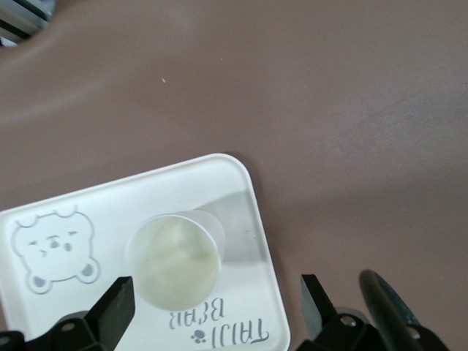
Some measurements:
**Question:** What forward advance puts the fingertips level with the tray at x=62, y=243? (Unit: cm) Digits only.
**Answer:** 15.5

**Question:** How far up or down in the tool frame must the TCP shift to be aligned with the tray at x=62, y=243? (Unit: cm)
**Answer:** down by 3.4

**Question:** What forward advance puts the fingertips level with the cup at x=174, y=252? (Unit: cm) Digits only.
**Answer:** 13.0

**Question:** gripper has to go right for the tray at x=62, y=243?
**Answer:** no

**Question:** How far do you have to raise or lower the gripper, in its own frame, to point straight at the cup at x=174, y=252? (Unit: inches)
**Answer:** down by 1.4

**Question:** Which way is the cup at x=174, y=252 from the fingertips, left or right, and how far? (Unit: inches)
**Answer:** left by 2.1

